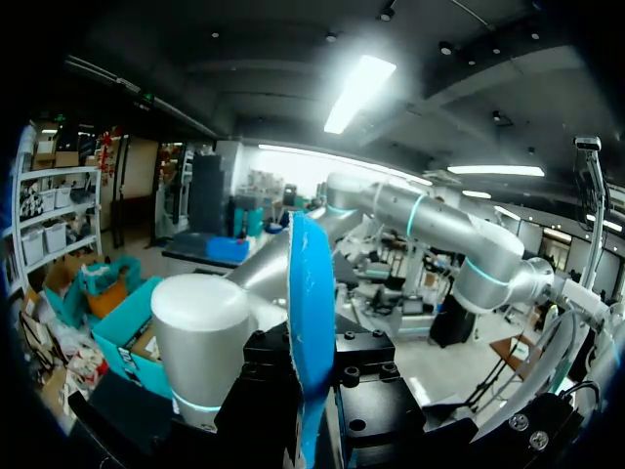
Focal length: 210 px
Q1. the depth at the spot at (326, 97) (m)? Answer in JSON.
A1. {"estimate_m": 2.815}

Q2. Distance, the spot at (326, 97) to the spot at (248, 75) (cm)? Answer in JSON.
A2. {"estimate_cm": 133.6}

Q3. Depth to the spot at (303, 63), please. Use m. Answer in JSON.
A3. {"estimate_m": 1.877}

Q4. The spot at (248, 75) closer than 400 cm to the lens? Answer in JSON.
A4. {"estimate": true}

